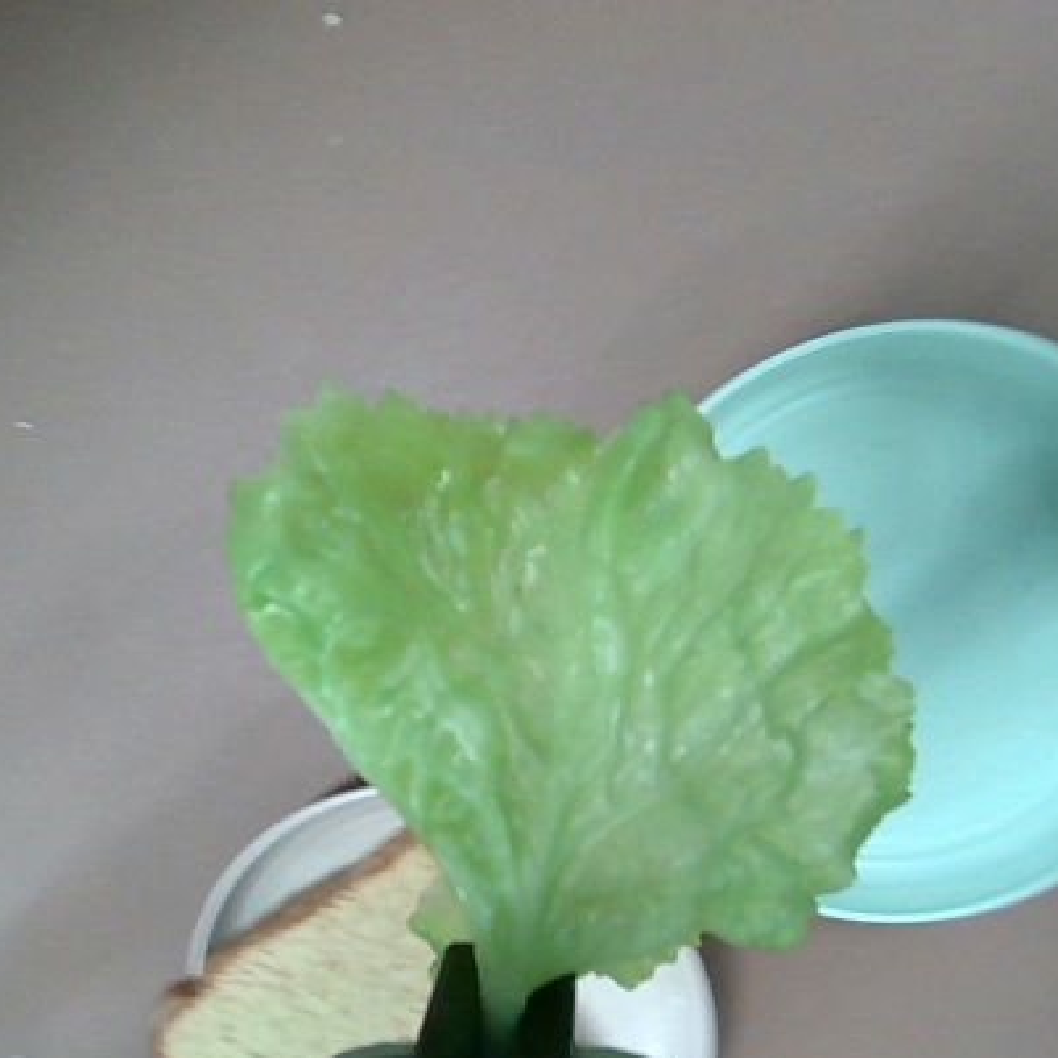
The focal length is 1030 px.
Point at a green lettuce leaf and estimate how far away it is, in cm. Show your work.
Location: (602, 658)
Endpoints: (364, 777), (833, 512)
Apparent size = sqrt((833 - 364)^2 + (777 - 512)^2) = 539 px
True size ≈ 7.9 cm
Distance from the camera = focal length * true size / apparent size = 1030 * 7.9 / 539 = 15.1 cm
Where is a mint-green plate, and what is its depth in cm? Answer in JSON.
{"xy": [1054, 587], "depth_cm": 33.5}
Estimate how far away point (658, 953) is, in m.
0.141
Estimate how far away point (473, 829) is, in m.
0.141
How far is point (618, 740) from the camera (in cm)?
14.4
